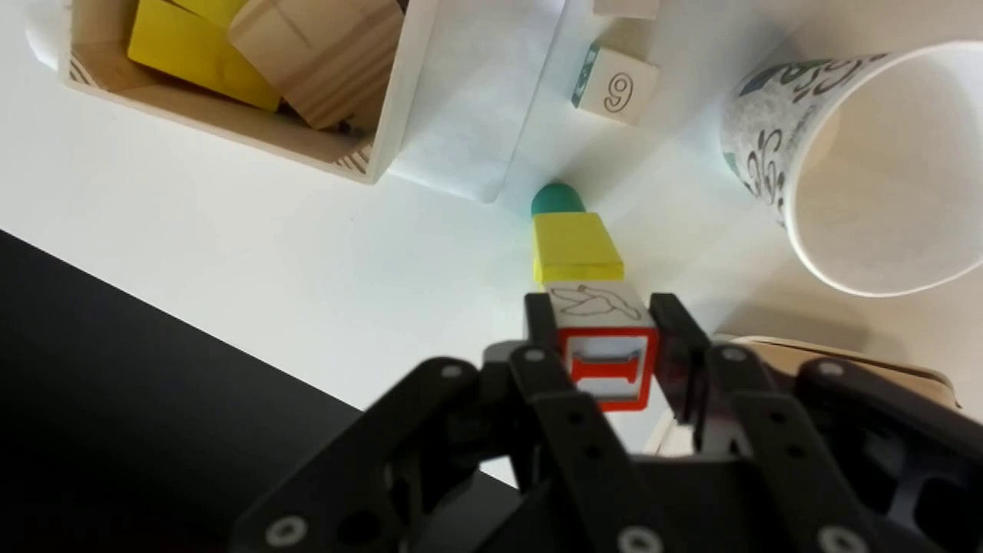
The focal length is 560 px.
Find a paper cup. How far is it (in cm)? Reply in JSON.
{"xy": [851, 139], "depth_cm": 27.9}
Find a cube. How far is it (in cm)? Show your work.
Position in the image: (616, 83)
Edges: (581, 74), (650, 98)
Apparent size = sqrt((650 - 581)**2 + (98 - 74)**2) = 73 px
Real size ~ 3.4 cm
Depth = focal length * real size / apparent size = 560 * 3.4 / 73 = 26.1 cm
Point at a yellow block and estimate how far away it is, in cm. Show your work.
Position in the image: (574, 252)
Edges: (533, 248), (614, 245)
Apparent size = sqrt((614 - 533)**2 + (248 - 245)**2) = 81 px
Real size ~ 3.0 cm
Depth = focal length * real size / apparent size = 560 * 3.0 / 81 = 20.7 cm
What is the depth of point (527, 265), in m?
0.33
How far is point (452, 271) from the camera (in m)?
0.33
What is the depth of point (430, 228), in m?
0.32
